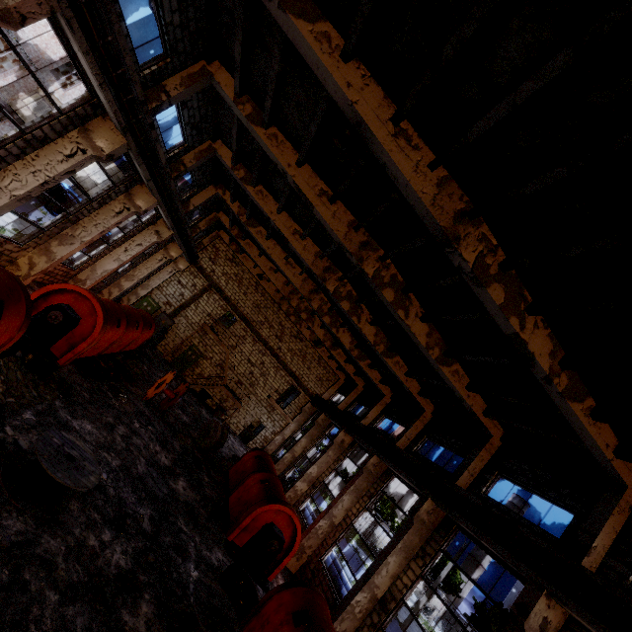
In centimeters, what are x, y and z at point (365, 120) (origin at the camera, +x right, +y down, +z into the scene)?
(110, -431, 699)

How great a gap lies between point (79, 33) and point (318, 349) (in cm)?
2527

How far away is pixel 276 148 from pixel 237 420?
22.9m

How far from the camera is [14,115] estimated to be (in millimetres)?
28328

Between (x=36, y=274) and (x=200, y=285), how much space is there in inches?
581

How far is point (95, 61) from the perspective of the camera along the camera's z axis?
705 centimetres

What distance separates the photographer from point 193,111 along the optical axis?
486 inches

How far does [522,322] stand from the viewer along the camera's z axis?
788 cm

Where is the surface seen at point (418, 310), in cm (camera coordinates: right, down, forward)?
(396, -21, 1224)

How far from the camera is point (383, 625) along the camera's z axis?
10398 mm

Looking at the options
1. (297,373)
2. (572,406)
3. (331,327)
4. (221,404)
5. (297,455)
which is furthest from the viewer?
(297,373)

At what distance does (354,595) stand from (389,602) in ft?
3.97

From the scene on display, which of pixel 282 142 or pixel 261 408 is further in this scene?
pixel 261 408

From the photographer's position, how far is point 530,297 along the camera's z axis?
315 inches

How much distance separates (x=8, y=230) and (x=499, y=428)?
27.5 meters

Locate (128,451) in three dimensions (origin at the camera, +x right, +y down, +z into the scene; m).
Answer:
(-6.22, 4.51, 10.50)

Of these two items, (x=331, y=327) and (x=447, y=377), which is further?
(x=331, y=327)

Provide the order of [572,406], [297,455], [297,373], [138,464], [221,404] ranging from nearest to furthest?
[572,406]
[138,464]
[297,455]
[221,404]
[297,373]

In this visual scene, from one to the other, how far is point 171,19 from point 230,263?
20.2 metres

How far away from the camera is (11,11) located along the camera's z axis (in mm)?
5348

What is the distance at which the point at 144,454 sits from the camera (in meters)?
11.3

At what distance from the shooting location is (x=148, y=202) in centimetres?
1398
